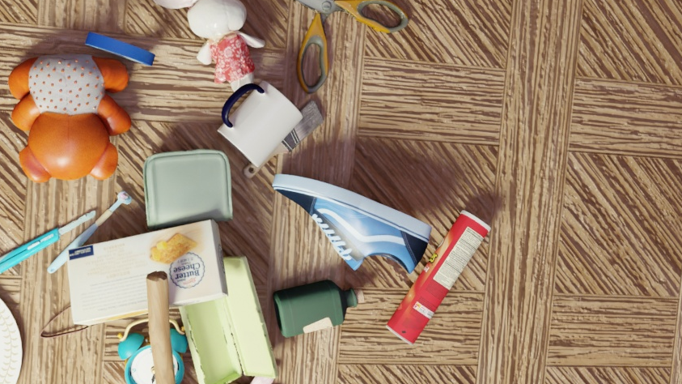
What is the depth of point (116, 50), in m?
1.001
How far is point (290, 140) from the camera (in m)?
1.094
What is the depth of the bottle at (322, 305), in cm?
110.3
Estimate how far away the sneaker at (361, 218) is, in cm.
106.7
